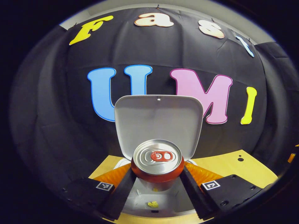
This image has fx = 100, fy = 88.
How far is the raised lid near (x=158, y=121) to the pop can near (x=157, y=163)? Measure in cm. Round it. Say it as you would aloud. twelve centimetres
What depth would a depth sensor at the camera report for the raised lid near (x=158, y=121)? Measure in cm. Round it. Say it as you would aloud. twenty-one centimetres
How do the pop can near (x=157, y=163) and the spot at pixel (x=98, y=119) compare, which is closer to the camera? the pop can near (x=157, y=163)
